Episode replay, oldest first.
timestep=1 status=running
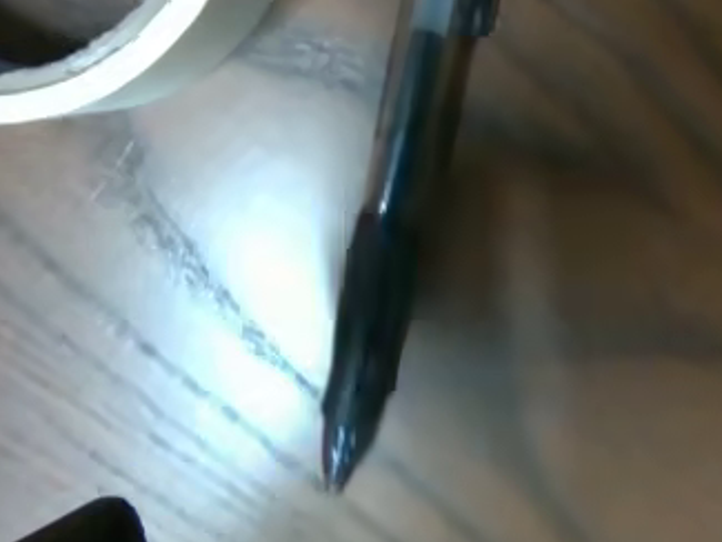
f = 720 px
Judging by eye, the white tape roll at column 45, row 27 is 0.137 metres from the camera.
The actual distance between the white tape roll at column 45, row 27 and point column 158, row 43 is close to 0.038 metres.
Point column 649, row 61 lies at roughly 0.116 metres from the camera.
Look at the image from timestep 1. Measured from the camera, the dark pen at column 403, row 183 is 0.129 metres away.
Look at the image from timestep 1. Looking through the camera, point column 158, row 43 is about 0.110 metres away.
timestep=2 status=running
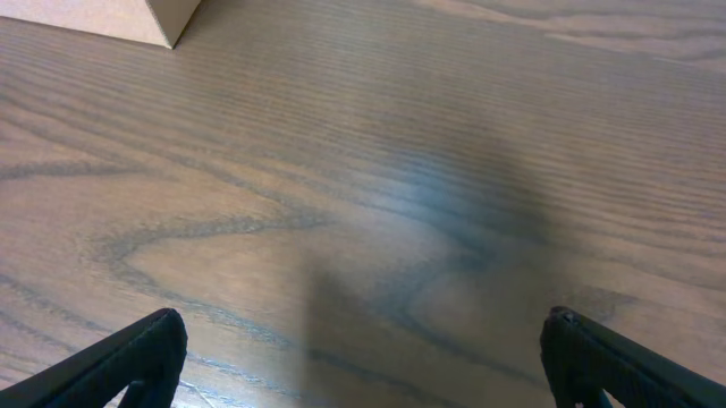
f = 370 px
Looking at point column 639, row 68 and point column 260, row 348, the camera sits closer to point column 260, row 348.
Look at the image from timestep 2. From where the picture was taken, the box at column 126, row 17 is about 0.220 metres away.
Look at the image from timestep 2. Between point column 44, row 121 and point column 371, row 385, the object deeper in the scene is point column 44, row 121.
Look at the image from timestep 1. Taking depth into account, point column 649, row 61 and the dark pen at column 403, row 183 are 0.047 metres apart.
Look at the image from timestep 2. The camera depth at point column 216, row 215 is 0.192 metres.
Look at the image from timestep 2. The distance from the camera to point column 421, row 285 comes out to 0.182 metres.
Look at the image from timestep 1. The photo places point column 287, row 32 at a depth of 0.128 metres.
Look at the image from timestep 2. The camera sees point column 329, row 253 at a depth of 0.186 metres.
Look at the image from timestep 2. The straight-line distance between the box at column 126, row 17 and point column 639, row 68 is 0.336 metres.
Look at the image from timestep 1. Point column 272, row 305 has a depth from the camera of 0.143 metres.
